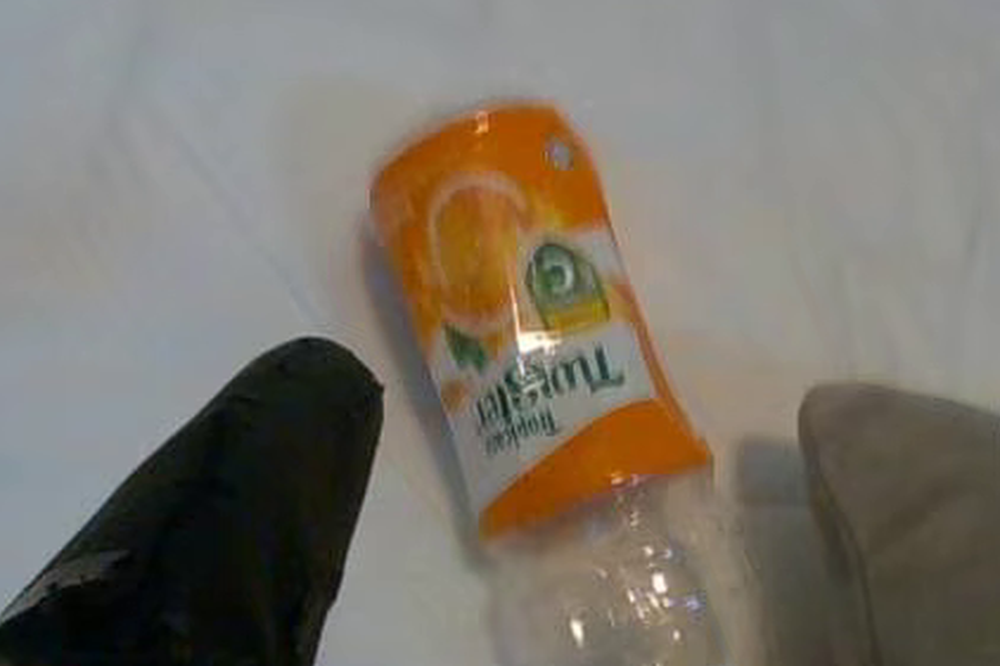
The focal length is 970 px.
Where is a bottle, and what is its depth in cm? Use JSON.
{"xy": [626, 631], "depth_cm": 21.6}
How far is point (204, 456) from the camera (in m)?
0.07
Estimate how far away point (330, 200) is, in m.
0.25
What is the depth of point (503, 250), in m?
0.21
